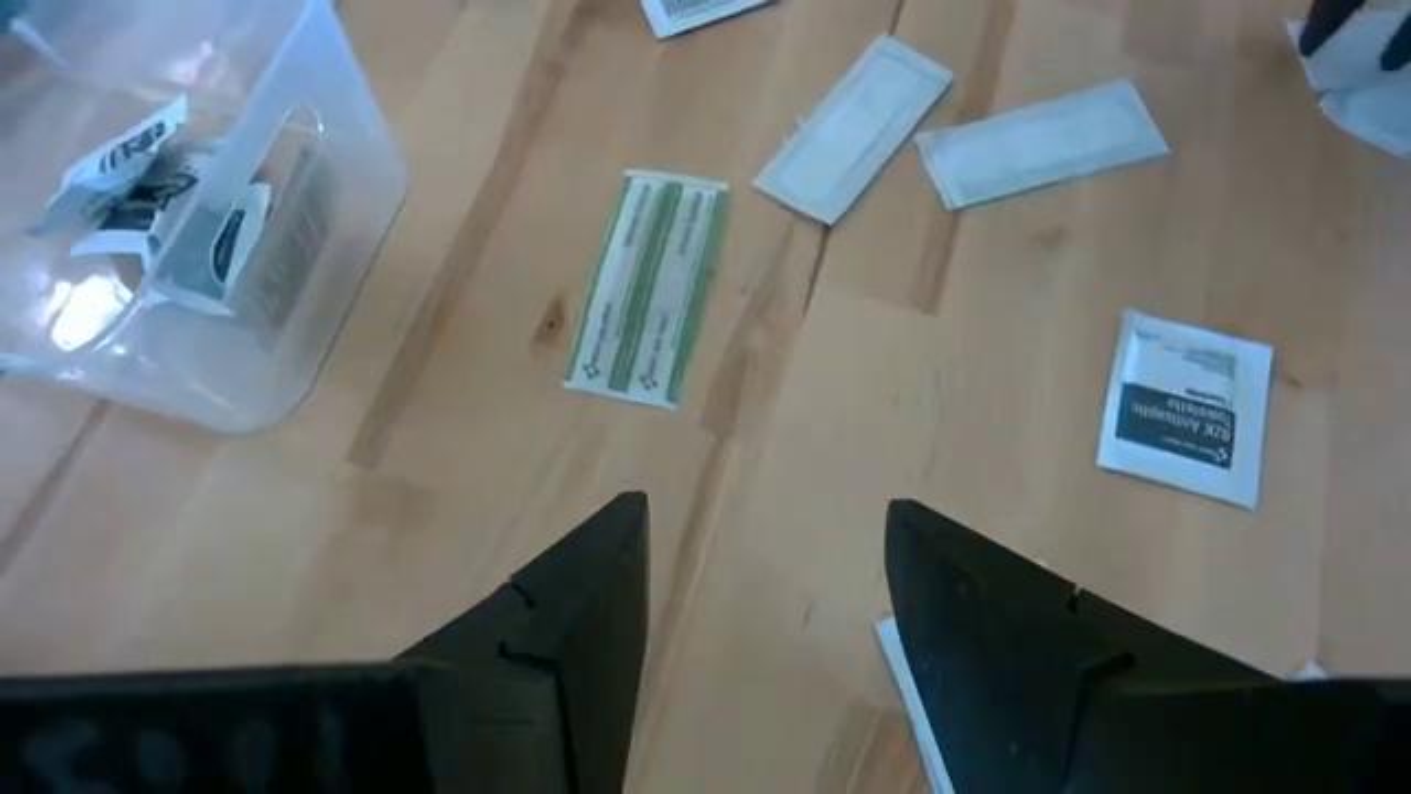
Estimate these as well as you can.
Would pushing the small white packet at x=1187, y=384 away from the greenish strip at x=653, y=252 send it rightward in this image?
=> yes
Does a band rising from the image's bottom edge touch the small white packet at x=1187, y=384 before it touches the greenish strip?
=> yes
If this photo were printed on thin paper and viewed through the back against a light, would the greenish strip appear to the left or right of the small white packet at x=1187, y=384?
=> right
